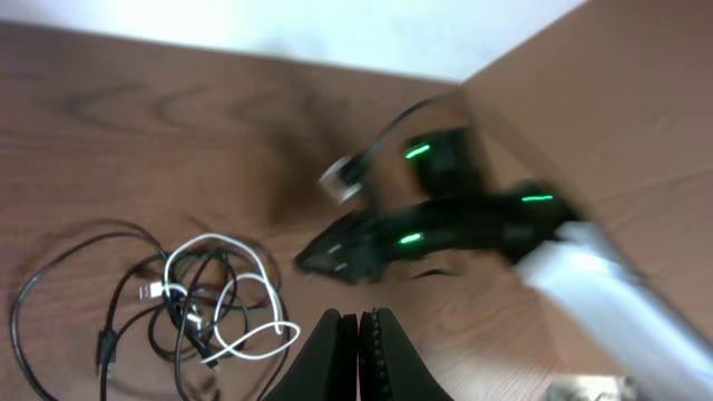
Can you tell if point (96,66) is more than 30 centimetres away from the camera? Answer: yes
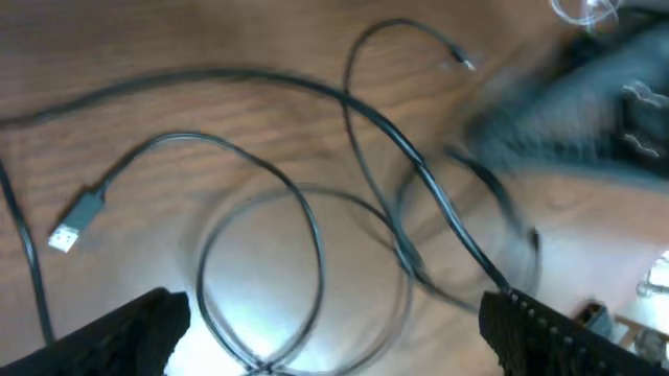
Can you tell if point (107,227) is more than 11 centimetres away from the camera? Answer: yes
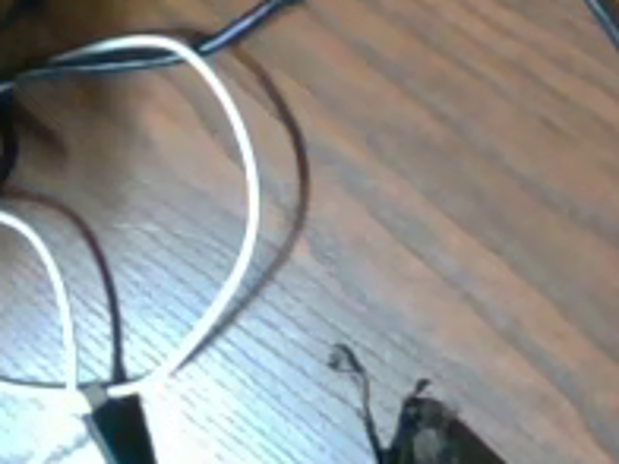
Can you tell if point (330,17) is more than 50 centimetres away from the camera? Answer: no
